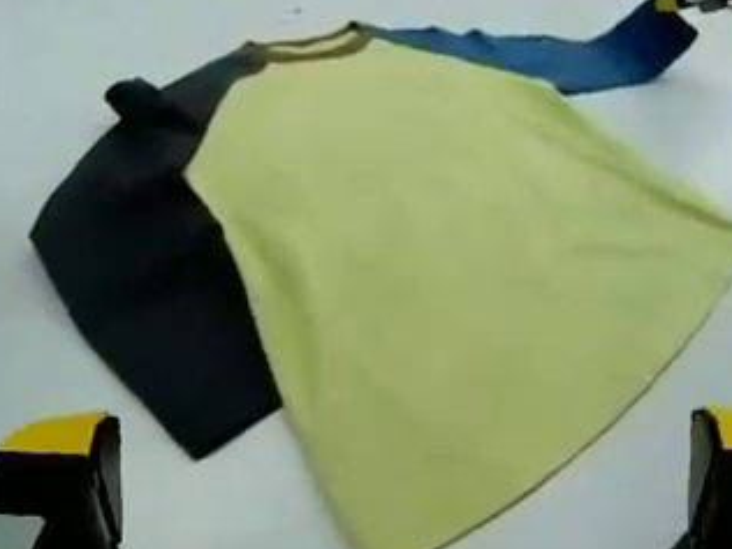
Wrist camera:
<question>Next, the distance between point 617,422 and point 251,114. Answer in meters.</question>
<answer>0.320 m</answer>
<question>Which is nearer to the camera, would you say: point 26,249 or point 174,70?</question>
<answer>point 26,249</answer>
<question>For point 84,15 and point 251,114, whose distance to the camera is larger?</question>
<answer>point 84,15</answer>
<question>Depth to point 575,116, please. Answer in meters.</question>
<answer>0.392 m</answer>
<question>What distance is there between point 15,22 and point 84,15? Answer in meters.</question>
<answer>0.130 m</answer>
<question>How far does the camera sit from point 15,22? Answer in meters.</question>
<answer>0.497 m</answer>
